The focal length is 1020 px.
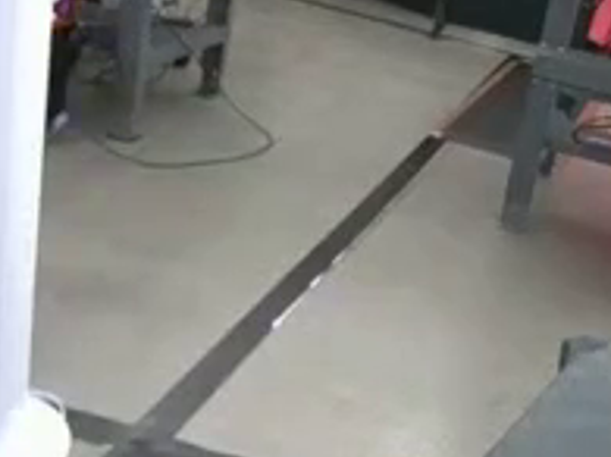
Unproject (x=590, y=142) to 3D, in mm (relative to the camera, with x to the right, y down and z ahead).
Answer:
(886, -269, 3070)

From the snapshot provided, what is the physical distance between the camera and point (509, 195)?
2.919 meters

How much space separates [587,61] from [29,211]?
1688 millimetres

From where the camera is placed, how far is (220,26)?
3.469 meters

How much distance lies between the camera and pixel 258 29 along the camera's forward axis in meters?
4.502

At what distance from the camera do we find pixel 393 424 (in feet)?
6.403

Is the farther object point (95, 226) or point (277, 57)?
point (277, 57)

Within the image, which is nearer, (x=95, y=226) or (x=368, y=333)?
(x=368, y=333)

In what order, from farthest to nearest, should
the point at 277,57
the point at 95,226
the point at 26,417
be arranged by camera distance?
1. the point at 277,57
2. the point at 95,226
3. the point at 26,417

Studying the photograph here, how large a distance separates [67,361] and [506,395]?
850mm

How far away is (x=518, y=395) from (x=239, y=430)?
23.09 inches

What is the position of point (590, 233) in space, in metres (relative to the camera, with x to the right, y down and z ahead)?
(0.847, 0.016, 2.938)

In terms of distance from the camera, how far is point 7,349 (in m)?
1.658

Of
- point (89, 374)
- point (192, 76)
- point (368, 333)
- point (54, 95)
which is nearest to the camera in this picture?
point (89, 374)

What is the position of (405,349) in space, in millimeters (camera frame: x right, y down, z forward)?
(221, 260, 2202)

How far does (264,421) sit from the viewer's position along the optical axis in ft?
6.312

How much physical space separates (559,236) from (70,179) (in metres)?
1.326

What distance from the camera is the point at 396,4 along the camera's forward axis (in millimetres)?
5185

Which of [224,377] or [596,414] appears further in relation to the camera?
[224,377]

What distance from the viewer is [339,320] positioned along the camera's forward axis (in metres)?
2.286

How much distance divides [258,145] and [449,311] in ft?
3.455

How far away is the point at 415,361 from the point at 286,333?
0.278m

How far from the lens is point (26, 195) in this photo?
5.130ft
